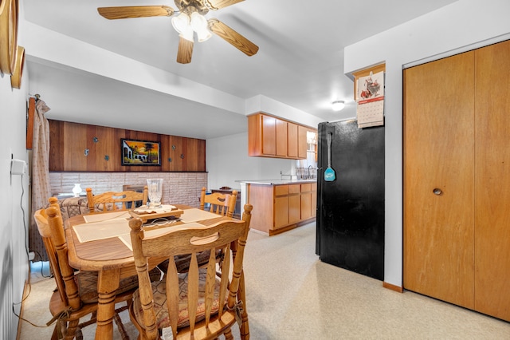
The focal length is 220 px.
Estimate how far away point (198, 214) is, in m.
1.776
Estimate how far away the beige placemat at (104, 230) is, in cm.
135.3
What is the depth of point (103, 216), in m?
1.720
